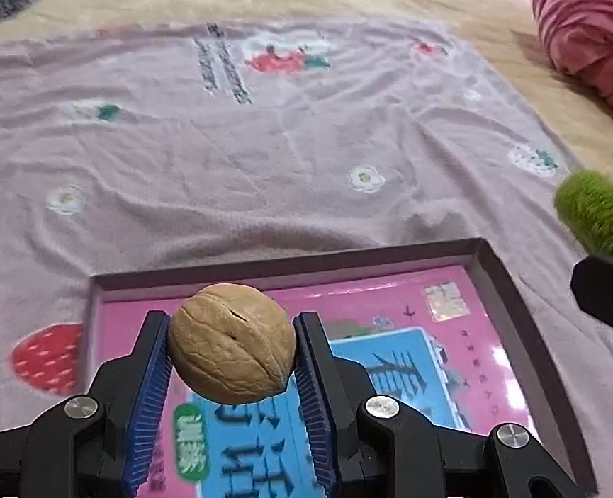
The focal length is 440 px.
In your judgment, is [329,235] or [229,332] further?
[329,235]

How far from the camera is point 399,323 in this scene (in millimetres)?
313

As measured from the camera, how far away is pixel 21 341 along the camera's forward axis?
9.99 inches

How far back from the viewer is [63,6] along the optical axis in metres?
0.741

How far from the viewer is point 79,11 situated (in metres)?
0.714

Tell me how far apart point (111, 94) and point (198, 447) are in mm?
406

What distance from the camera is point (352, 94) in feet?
1.680

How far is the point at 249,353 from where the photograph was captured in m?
0.102

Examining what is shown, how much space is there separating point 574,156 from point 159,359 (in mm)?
569

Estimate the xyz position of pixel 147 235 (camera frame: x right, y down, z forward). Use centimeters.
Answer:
(-12.5, -1.0, 32.8)

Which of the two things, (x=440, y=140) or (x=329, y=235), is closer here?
(x=329, y=235)

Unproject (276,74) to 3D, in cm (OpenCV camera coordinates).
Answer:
(-3.4, -22.3, 53.1)

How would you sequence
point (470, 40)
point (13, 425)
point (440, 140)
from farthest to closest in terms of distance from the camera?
point (470, 40)
point (440, 140)
point (13, 425)

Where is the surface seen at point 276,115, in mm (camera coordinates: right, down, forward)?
(-31, -145, 460)

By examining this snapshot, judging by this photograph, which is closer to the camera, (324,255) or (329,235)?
(324,255)

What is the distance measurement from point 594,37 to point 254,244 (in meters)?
0.750

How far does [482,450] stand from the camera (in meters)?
0.077

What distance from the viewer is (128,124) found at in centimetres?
41.7

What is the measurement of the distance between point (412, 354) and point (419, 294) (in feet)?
0.172

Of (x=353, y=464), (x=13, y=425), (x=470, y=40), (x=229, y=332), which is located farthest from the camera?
(x=470, y=40)

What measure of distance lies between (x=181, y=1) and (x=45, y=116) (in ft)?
1.652

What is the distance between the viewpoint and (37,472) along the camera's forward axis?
5.7cm

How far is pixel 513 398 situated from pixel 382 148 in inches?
10.75
